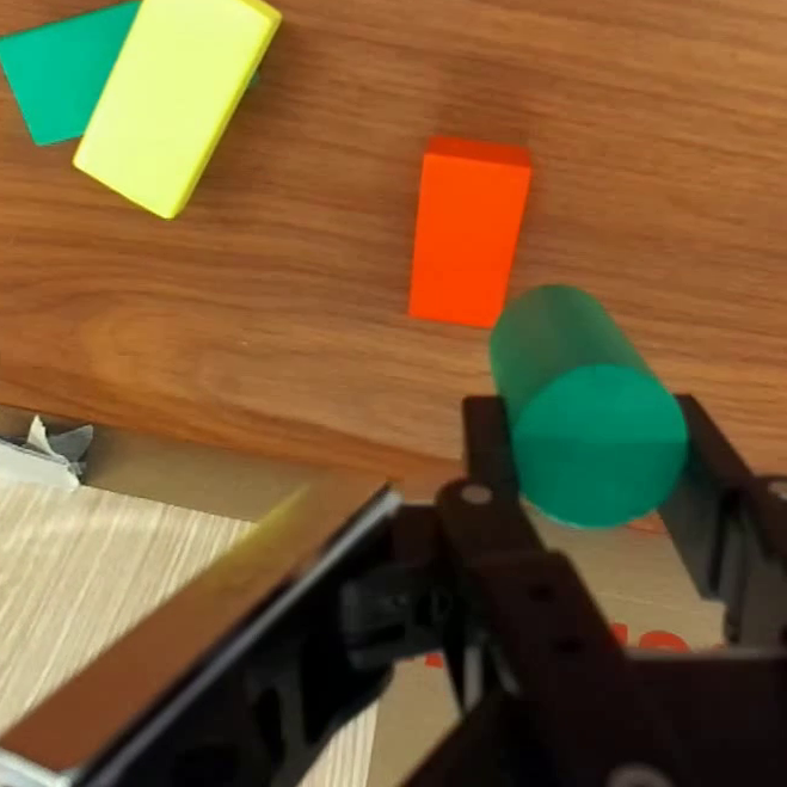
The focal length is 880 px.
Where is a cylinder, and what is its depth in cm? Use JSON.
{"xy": [598, 446], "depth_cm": 14.7}
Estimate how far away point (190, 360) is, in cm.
30.2
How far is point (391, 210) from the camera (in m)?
0.273
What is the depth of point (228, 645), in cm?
9.3
